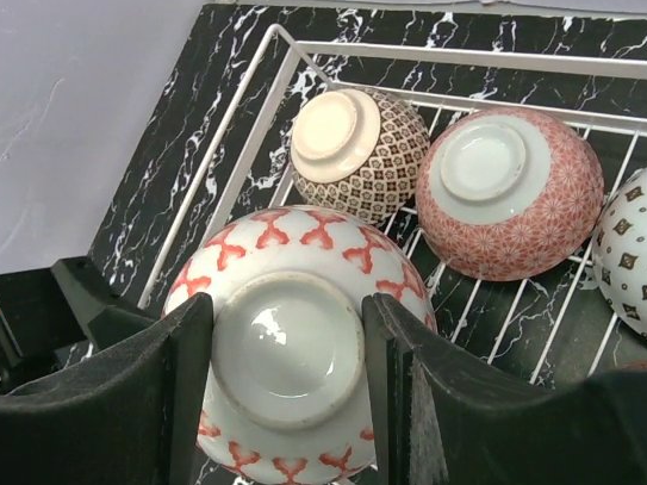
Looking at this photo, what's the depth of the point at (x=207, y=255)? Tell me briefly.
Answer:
16.9 cm, roughly.
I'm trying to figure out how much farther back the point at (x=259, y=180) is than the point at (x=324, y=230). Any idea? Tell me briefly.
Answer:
I'd say 33.6 cm.
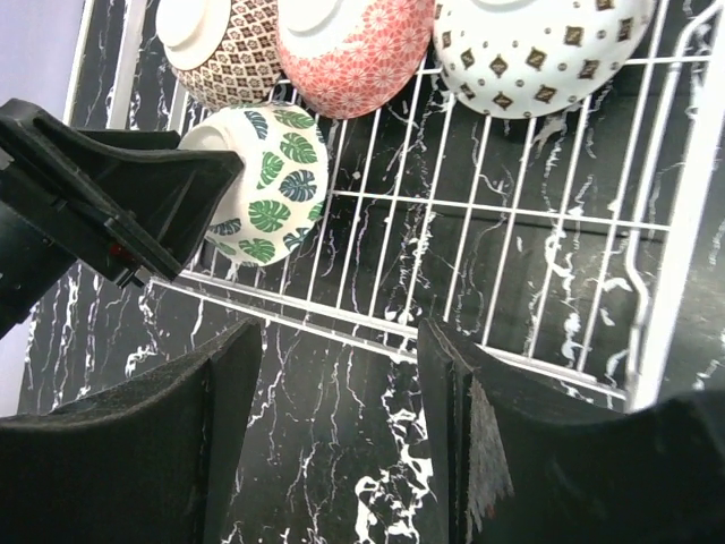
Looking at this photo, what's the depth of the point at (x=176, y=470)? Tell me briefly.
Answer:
7.6 cm, roughly.
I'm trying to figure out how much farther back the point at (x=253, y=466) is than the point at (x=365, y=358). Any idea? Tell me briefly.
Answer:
I'd say 5.3 cm.
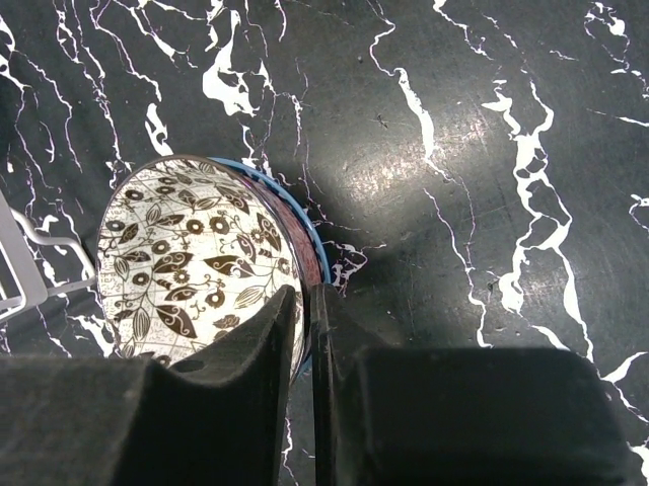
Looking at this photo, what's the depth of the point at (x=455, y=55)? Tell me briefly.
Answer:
19.7 cm, roughly.
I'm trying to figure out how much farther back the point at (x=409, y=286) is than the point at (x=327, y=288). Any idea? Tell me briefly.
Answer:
I'd say 8.0 cm.
